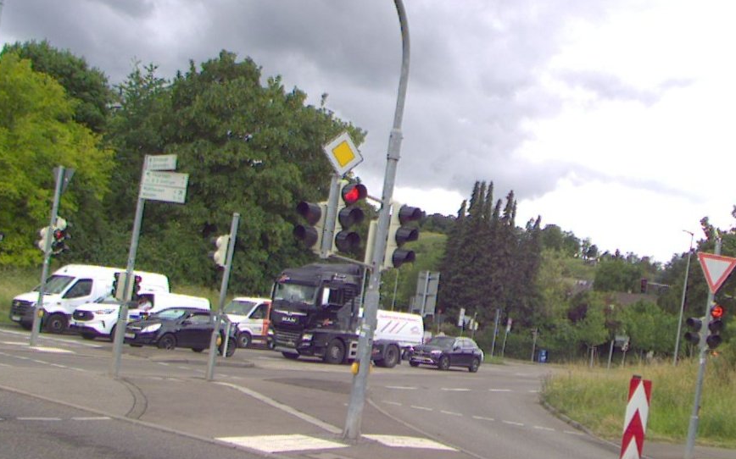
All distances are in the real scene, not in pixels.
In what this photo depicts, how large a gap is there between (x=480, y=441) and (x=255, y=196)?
44.4 metres

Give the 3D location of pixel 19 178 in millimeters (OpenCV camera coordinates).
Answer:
(-18289, -2445, 46704)

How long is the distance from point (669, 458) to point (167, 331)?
54.0 ft

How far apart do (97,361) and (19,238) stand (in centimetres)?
3069

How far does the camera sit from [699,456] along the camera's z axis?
53.4 ft

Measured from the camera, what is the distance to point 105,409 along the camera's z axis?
11.1m

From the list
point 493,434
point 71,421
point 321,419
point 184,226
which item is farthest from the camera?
point 184,226

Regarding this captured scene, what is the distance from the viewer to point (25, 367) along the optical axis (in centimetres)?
1534

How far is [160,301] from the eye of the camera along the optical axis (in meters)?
30.7

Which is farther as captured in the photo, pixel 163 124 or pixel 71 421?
pixel 163 124

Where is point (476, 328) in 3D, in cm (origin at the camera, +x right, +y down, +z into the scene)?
(928, 808, 7000)

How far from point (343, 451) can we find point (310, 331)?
70.2 ft

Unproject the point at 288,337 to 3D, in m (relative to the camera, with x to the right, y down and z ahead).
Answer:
(-2.96, 3.99, 31.93)

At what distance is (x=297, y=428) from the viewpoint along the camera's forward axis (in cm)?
1141

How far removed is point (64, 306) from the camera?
102 feet

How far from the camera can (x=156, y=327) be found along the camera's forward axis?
87.1 feet

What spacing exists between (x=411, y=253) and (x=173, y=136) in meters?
49.0

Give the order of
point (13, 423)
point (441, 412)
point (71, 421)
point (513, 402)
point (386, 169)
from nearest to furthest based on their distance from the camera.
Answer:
1. point (13, 423)
2. point (71, 421)
3. point (386, 169)
4. point (441, 412)
5. point (513, 402)

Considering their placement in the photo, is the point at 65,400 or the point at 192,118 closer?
the point at 65,400

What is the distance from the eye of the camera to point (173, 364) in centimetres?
2168

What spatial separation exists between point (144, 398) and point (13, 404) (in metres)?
2.34

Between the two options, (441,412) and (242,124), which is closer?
(441,412)

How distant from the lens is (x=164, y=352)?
23.5 metres
